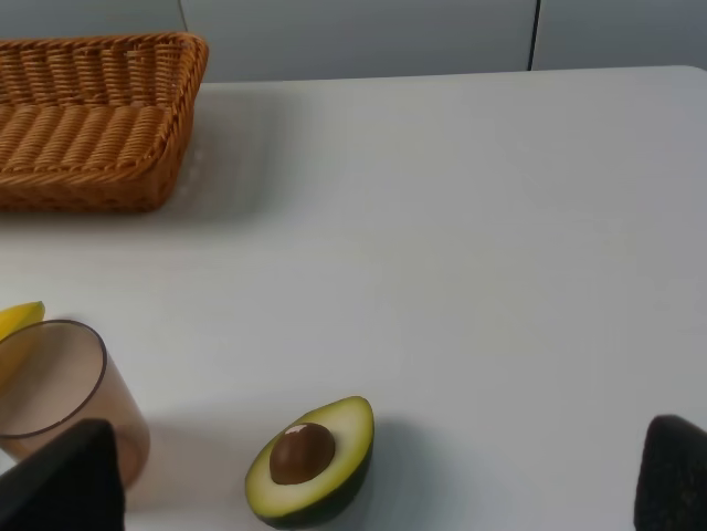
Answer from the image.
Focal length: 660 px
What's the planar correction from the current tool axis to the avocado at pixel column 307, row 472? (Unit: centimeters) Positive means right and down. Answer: (-2.7, +15.7)
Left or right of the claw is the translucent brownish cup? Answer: left
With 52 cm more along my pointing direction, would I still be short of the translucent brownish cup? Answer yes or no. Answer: no
